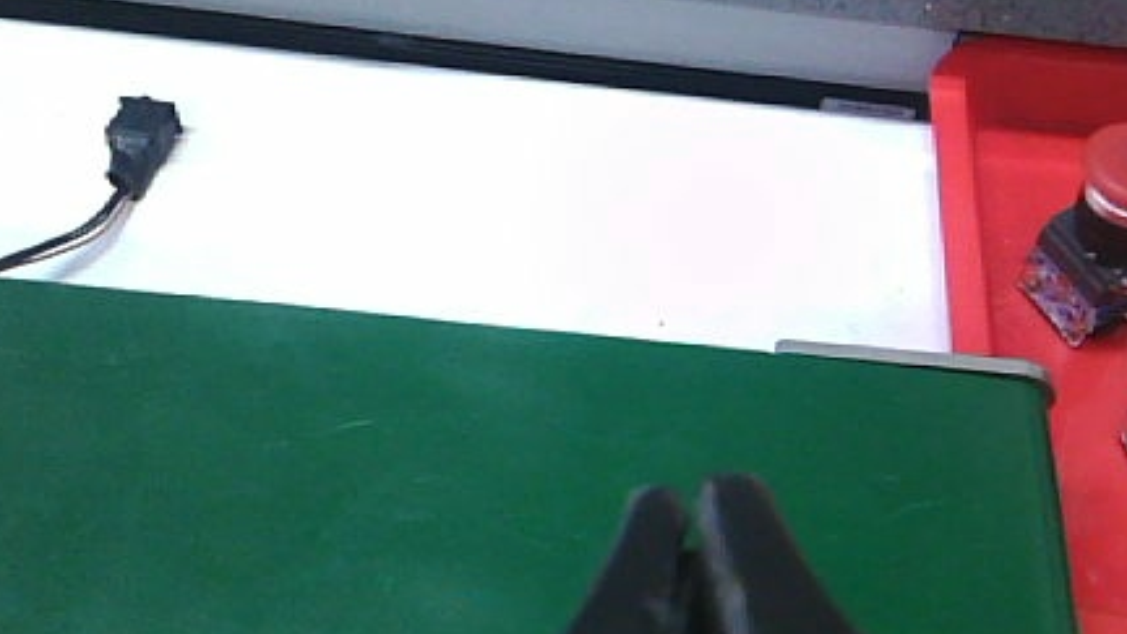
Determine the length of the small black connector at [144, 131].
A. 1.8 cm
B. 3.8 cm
B. 3.8 cm
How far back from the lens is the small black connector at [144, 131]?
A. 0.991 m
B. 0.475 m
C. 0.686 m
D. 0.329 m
B. 0.475 m
